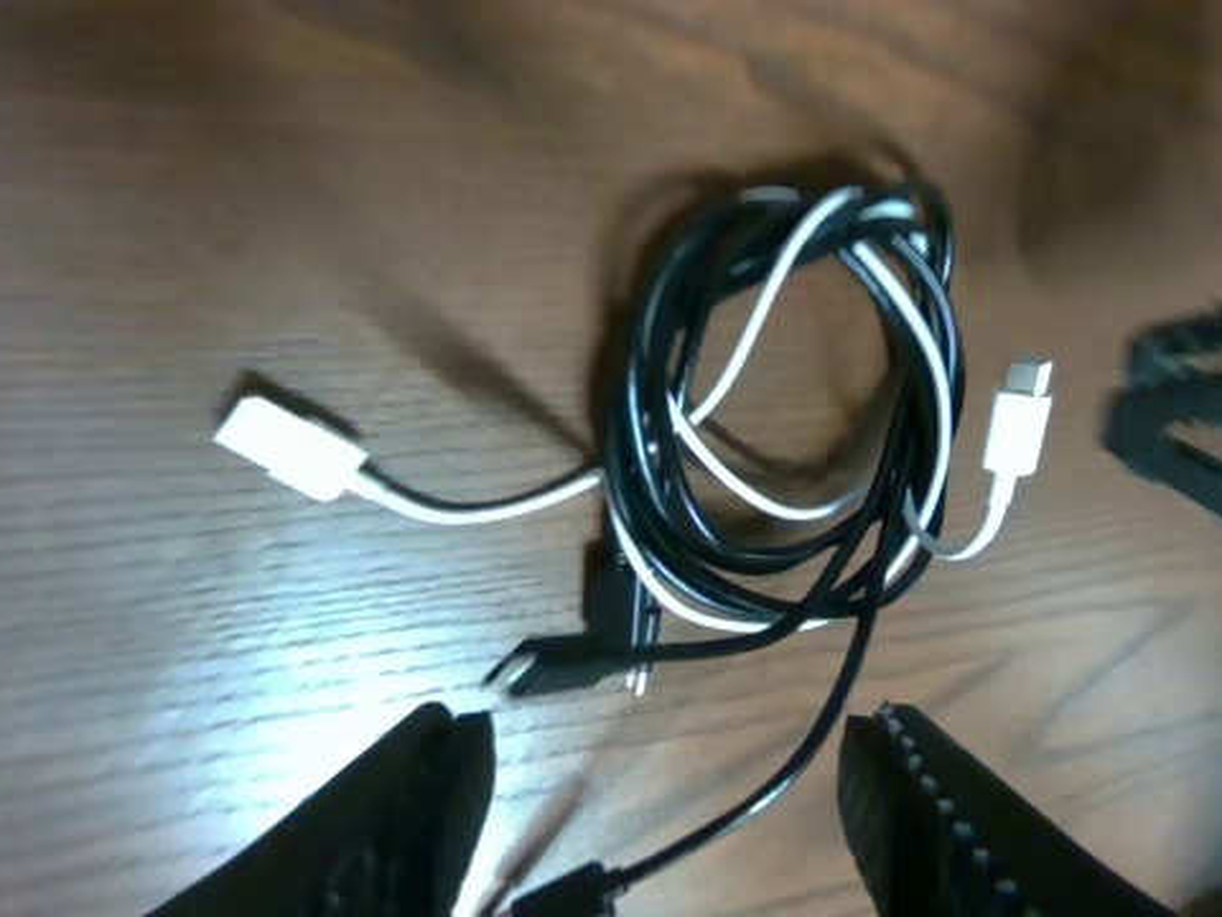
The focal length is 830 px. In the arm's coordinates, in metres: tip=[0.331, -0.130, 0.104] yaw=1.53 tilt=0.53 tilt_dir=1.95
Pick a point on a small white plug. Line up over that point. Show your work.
Small white plug: at (299, 449)
Where the gripper would land: (435, 495)
Offset right in the picture: about -0.029 m
Offset up in the picture: about 0.015 m
Picture right, in the arm's axes = (cos(yaw), sin(yaw)) = (cos(1.53), sin(1.53)) = (0.041, 0.999)
Picture up, in the arm's axes = (-sin(yaw), cos(yaw)) = (-0.999, 0.041)
Move = offset right * picture right + offset up * picture up = -0.029 * (0.041, 0.999) + 0.015 * (-0.999, 0.041) = (-0.016, -0.028) m
Goal = tip + move = (0.331, -0.130) + (-0.016, -0.028) = (0.315, -0.158) m
Length of the move = sqrt((-0.016)^2 + (-0.028)^2) = 0.032 m
Lined up to begin with (within 0.02 m)? 0.032 >= 0.02, so no
